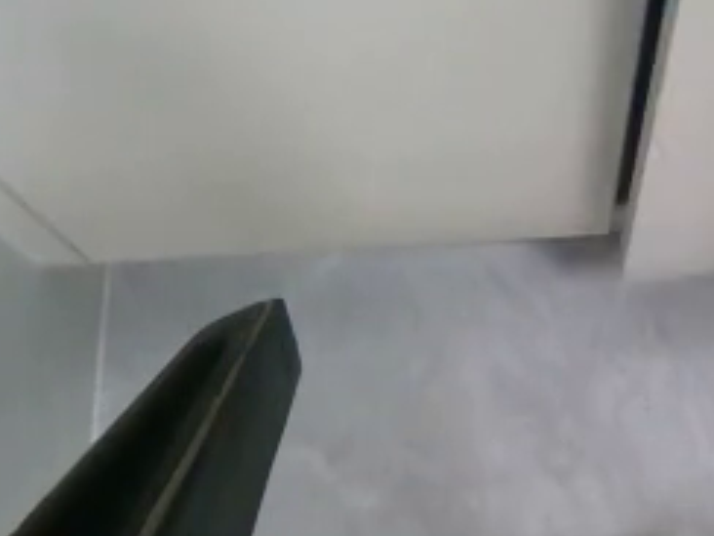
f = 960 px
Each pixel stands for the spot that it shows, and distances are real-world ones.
The straight-line distance between the spot at pixel (659, 133) and the spot at pixel (276, 159) is 0.232 m.
The estimated depth of the spot at pixel (45, 139) from the camera is 0.599 m.
The estimated distance from the spot at pixel (563, 232) to the spot at pixel (27, 103) is 0.352 m.
Between the spot at pixel (563, 232) and the spot at pixel (659, 133), the lens is nearest to the spot at pixel (659, 133).
Of the spot at pixel (308, 311) and the spot at pixel (452, 21), the shallower in depth is the spot at pixel (452, 21).
The distance from the spot at pixel (45, 139) to the spot at pixel (452, 21) is 0.248 m.
